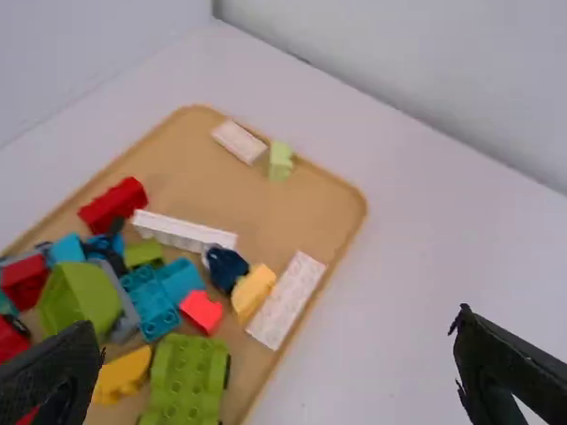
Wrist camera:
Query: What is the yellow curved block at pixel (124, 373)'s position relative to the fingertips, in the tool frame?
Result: Left 11.3cm, down 16.1cm, forward 11.7cm.
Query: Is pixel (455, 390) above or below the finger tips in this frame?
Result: Below.
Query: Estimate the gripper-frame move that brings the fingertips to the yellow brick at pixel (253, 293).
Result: Left 1.9cm, down 13.8cm, forward 18.2cm.
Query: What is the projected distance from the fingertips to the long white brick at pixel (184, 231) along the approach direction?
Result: 21.8cm.
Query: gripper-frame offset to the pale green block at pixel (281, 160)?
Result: Right 0.7cm, down 6.5cm, forward 31.9cm.
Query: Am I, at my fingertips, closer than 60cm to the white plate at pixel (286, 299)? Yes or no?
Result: Yes.
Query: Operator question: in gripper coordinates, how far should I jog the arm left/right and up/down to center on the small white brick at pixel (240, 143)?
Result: Left 4.2cm, down 5.6cm.
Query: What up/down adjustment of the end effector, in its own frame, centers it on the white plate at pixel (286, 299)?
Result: Down 15.7cm.
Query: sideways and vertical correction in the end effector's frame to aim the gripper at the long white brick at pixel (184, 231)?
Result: Left 8.3cm, down 9.7cm.
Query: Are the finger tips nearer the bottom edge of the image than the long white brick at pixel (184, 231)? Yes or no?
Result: Yes.
